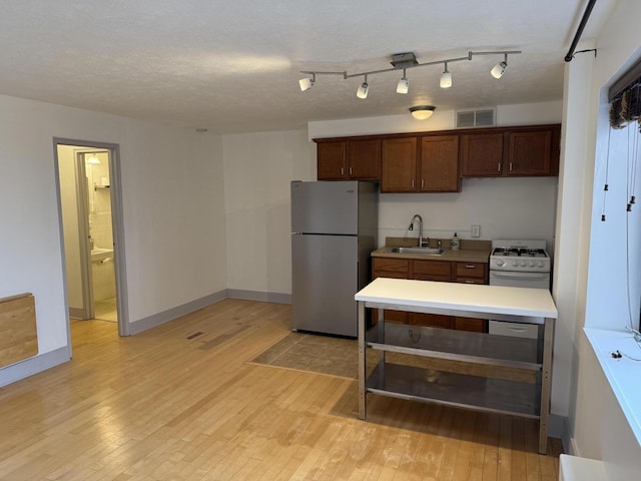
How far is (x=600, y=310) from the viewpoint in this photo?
2254 millimetres

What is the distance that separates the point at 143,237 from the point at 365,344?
3137 millimetres

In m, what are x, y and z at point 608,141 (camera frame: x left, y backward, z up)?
(-1.50, -2.22, 0.51)

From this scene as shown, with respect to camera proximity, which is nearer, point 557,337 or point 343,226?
point 557,337

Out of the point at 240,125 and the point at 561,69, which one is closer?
the point at 561,69

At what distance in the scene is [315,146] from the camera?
5559mm

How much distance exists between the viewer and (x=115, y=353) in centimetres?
421

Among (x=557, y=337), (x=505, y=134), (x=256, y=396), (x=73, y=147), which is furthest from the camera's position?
(x=73, y=147)

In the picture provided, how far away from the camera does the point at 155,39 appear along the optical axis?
88.9 inches

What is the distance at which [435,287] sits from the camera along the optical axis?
306 centimetres

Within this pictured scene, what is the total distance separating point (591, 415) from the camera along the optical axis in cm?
213

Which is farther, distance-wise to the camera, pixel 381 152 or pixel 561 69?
pixel 381 152

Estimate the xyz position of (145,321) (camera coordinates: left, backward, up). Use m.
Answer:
(2.01, -4.91, -0.93)

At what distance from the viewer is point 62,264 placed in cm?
397

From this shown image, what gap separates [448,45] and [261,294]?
14.7 feet

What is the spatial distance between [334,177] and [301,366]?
84.4 inches

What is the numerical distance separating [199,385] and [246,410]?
606mm

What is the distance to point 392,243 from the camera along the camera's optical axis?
505cm

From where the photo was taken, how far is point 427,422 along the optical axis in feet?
9.73

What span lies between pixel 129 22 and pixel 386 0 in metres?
1.21

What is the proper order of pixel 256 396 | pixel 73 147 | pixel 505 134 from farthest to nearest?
1. pixel 73 147
2. pixel 505 134
3. pixel 256 396

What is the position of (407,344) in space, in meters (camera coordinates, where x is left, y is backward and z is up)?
(-0.61, -3.00, -0.73)

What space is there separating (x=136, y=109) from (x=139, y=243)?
58.9 inches
